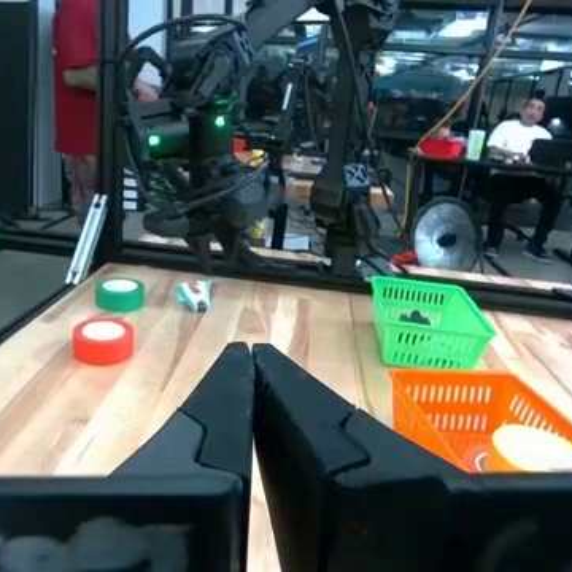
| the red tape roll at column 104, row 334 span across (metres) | 0.059 |
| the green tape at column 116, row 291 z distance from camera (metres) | 0.637 |
